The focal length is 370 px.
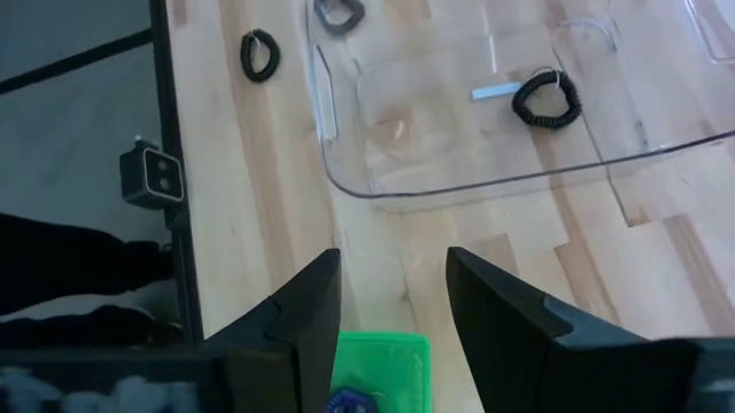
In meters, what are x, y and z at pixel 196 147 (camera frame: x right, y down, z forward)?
(-0.167, -0.059, 0.372)

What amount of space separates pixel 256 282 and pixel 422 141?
0.628 ft

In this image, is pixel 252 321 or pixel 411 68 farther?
pixel 411 68

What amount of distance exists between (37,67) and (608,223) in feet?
7.24

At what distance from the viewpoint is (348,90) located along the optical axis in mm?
354

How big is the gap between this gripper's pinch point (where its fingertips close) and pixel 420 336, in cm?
14.9

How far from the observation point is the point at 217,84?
1.258 ft

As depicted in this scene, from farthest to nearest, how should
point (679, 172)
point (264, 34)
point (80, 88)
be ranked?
point (80, 88) > point (264, 34) > point (679, 172)

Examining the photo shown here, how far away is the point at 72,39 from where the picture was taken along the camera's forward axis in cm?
162.7

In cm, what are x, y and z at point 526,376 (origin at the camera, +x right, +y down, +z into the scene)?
(2.9, 3.0, 6.6)

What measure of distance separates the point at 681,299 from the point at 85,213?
5.650 ft

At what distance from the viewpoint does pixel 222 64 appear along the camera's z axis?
0.39 meters

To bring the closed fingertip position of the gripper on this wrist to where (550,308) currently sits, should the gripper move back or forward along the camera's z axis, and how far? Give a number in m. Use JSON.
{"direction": "back", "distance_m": 0.040}

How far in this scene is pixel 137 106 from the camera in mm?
1472

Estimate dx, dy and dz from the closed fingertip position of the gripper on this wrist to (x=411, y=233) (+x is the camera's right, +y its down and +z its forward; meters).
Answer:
(0.028, 0.004, 0.206)

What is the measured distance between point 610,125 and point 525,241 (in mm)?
119

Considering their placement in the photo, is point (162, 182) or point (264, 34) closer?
point (162, 182)

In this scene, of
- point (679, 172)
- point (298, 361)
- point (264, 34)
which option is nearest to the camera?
point (298, 361)

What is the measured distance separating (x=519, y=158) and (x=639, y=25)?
0.510 ft

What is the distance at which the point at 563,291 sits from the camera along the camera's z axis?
0.28m

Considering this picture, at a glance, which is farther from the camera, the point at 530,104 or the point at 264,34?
the point at 264,34

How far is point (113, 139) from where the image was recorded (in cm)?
146.0

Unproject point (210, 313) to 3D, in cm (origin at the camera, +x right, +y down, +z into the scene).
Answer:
(-13.7, 9.5, 33.2)

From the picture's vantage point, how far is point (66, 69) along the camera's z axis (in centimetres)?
159.7

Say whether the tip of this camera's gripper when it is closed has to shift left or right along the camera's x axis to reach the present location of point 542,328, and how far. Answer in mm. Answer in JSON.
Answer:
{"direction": "right", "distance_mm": 19}

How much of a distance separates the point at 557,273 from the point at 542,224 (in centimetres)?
4.0

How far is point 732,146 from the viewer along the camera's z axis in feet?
0.93
